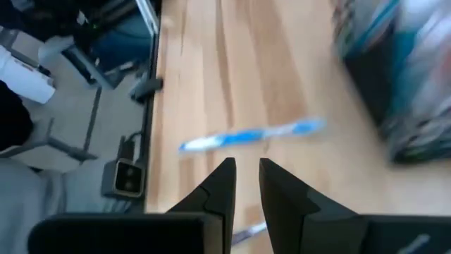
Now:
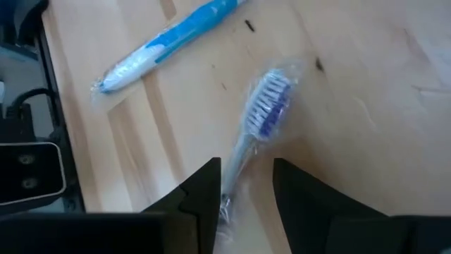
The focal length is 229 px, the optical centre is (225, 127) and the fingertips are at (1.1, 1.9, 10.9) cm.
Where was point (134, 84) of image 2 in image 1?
[200, 152]
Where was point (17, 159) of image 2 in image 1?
[126, 170]
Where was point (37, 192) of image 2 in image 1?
[130, 190]
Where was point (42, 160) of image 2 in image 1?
[135, 174]
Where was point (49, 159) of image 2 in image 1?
[137, 174]
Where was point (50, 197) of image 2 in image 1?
[134, 197]
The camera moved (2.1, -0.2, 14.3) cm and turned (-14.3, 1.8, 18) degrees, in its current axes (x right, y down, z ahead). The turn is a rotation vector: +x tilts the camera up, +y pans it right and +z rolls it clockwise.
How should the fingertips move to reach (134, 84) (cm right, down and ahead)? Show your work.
Same point in image 1: (200, 152)
Lens distortion: small
With the camera's turn undone = (200, 152) rotated by (14.3, -1.8, -18) degrees = (193, 103)
Disparity in x = 193 − 134 = 59 px
Pixels from centre = 193 − 225 = -32 px
Depth = (focal length × move right − pixels from centre × move ahead) / disparity = (229 × 2.1 − (-32) × 14.3) / 59 = (480.9 − (-457.6)) / 59 = 938.5 / 59 = 15.9 cm
Right of the camera = (x − centre x) × depth / focal length = (134 − 225) × 15.9 / 229 = -6.3 cm
Down from the camera = (y − centre y) × depth / focal length = (84 − 127) × 15.9 / 229 = -3.0 cm
Offset = (right, down, depth) − fingertips = (-6.3, -3.0, 15.9) − (1.1, 1.9, 10.9) = (-7.4, -4.9, 5.0) cm
Would closing now pinch that exact spot? no
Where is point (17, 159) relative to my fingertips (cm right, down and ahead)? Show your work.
Same point in image 1: (126, 170)
Lens distortion: small
With the camera's turn undone = (126, 170) rotated by (14.3, -1.8, -18) degrees = (130, 142)
Disparity in x = 130 − 17 = 113 px
Pixels from centre = 130 − 225 = -95 px
Depth = (focal length × move right − pixels from centre × move ahead) / disparity = (229 × 2.1 − (-95) × 14.3) / 113 = (480.9 − (-1358.5)) / 113 = 1839.4 / 113 = 16.3 cm
Right of the camera = (x − centre x) × depth / focal length = (17 − 225) × 16.3 / 229 = -14.8 cm
Down from the camera = (y − centre y) × depth / focal length = (159 − 127) × 16.3 / 229 = 2.3 cm
Offset = (right, down, depth) − fingertips = (-14.8, 2.3, 16.3) − (1.1, 1.9, 10.9) = (-15.9, 0.4, 5.4) cm
Would closing now pinch that exact spot? no
